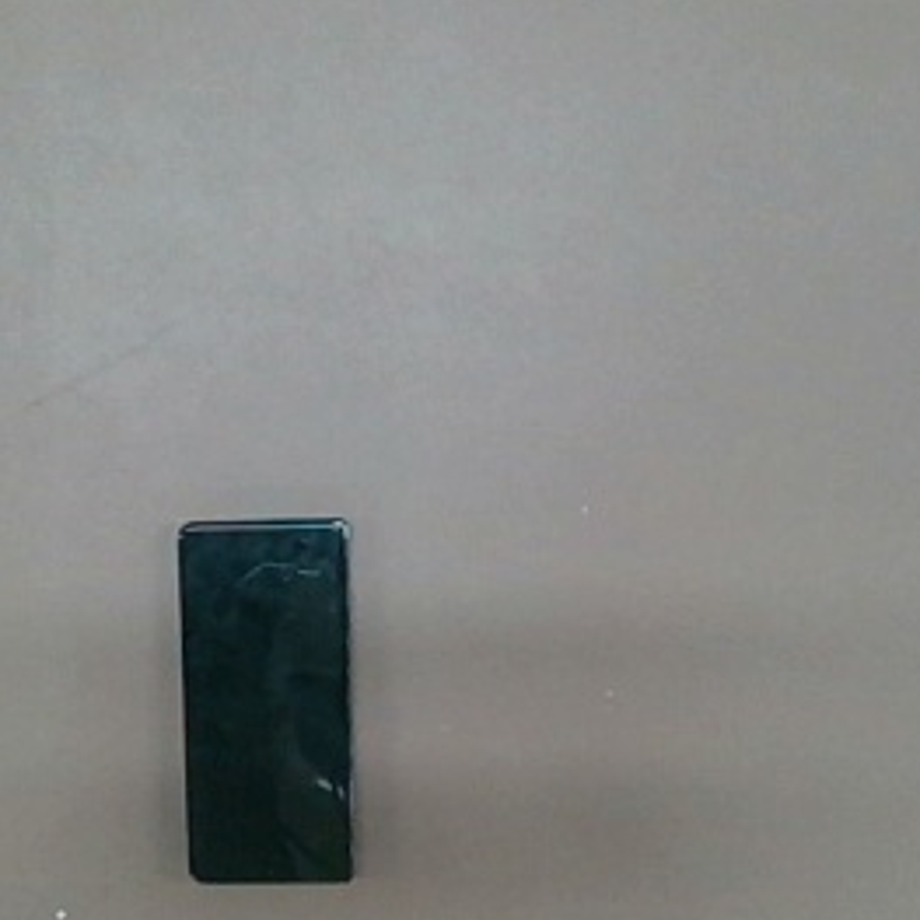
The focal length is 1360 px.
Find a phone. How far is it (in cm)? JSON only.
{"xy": [264, 582], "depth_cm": 57.4}
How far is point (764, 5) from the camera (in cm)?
55.0
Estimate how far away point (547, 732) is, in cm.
58.4
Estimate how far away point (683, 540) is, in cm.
57.5
